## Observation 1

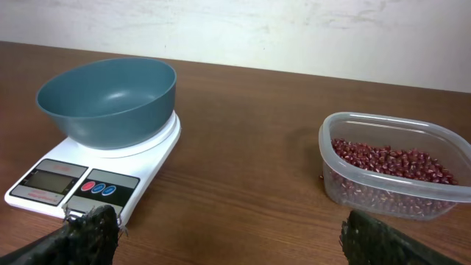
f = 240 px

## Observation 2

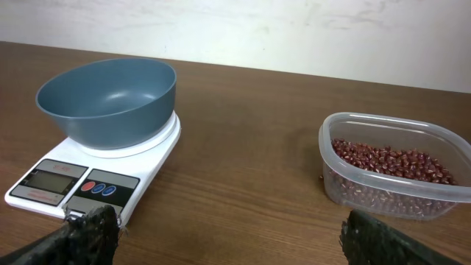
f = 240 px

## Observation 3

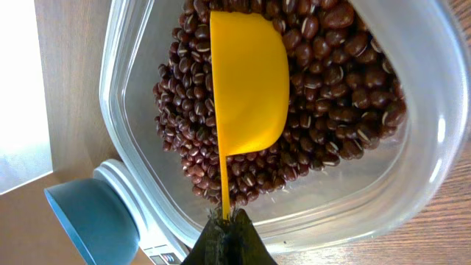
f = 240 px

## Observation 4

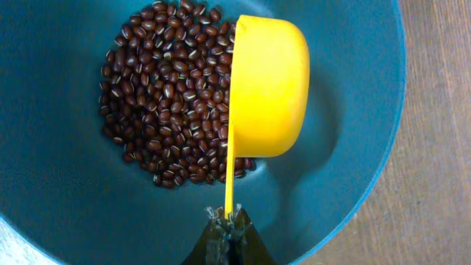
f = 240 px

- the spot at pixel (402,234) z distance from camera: 8.6 inches
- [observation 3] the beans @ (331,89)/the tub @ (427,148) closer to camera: The tub
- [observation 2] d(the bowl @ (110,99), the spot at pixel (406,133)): 16.9 inches
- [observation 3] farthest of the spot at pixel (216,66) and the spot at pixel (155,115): The spot at pixel (155,115)
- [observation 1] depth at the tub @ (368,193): 9.8 inches
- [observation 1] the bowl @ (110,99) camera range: 15.1 inches
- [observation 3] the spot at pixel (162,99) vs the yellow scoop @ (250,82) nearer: The yellow scoop @ (250,82)
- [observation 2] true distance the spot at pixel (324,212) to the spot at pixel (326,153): 3.0 inches
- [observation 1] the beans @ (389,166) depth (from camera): 11.1 inches
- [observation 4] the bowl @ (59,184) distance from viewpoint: 4.5 inches
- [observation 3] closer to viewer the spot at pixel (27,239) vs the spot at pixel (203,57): The spot at pixel (203,57)
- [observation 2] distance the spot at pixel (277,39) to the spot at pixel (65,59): 22.5 inches
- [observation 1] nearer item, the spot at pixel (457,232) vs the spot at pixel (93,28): The spot at pixel (457,232)
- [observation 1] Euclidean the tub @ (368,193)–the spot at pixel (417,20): 17.0 inches
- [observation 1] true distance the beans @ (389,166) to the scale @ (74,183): 14.9 inches
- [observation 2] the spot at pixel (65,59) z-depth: 25.6 inches
